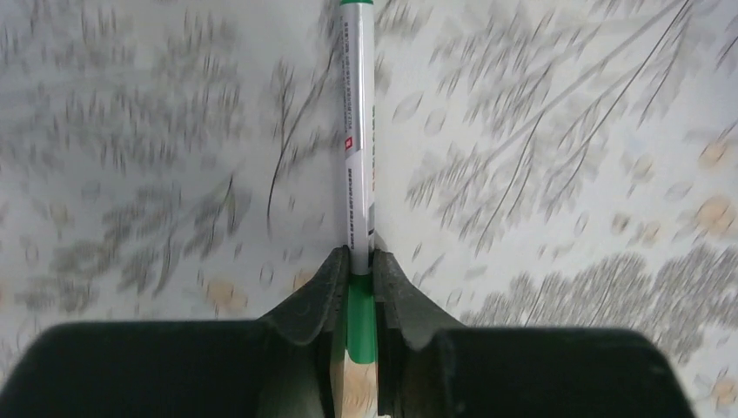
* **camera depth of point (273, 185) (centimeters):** 14.1
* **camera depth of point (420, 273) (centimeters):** 15.4
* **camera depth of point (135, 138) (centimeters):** 13.4
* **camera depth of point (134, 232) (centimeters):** 14.6
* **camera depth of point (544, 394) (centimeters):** 3.0
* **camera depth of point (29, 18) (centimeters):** 12.1
